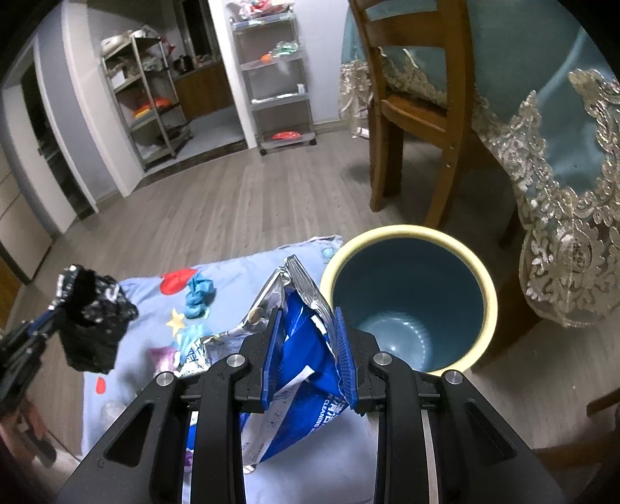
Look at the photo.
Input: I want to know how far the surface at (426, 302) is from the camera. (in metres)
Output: 0.453
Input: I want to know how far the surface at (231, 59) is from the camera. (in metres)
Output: 0.978
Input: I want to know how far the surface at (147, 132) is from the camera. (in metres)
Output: 1.659
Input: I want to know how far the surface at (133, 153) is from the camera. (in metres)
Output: 1.517
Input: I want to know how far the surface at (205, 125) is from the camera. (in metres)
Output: 2.330
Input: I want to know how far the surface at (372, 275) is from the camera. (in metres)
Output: 0.438
